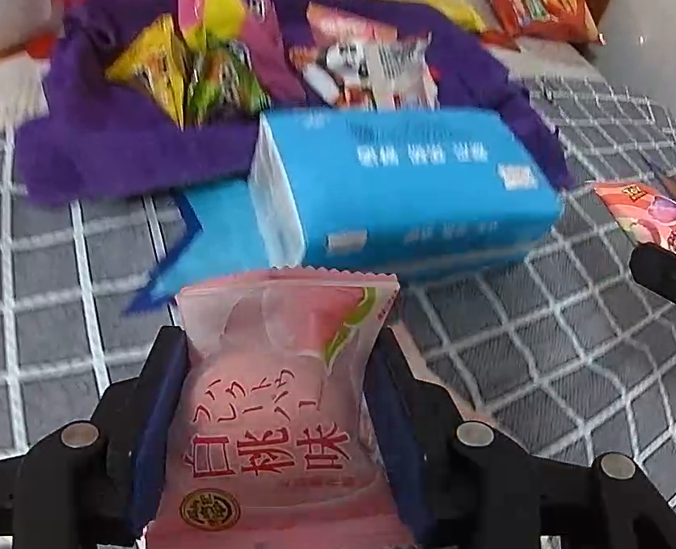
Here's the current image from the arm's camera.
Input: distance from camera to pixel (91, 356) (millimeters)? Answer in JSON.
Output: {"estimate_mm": 206}
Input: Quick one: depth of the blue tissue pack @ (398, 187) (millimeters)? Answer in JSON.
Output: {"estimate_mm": 232}
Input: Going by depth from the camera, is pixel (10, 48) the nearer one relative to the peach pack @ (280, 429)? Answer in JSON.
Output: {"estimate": false}
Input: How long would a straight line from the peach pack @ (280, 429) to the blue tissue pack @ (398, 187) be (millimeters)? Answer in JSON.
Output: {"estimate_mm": 155}
